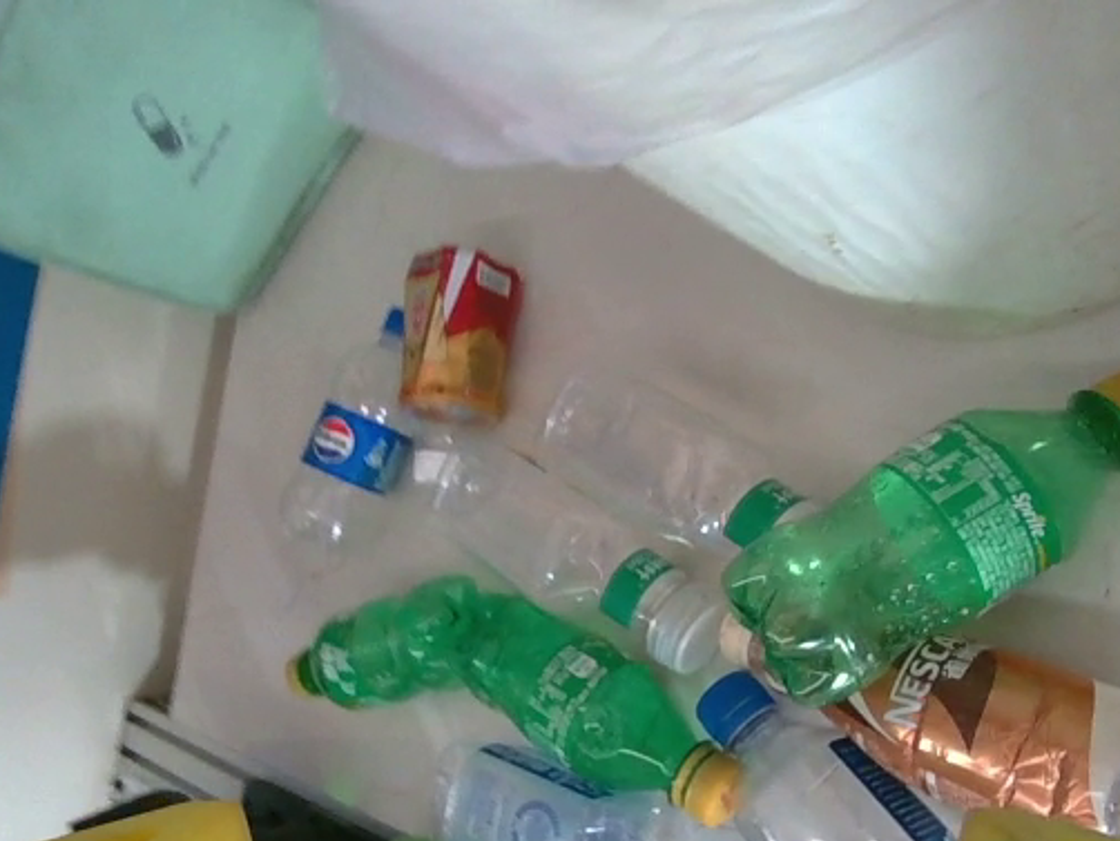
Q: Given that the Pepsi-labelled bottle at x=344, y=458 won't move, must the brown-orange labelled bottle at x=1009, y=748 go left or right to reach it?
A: Left.
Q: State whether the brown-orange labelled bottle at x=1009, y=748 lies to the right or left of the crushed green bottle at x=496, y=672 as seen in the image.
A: Right.
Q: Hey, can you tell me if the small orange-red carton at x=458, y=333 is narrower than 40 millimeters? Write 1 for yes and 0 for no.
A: 0
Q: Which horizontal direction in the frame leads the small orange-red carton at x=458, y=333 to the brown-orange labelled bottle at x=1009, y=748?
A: Right.
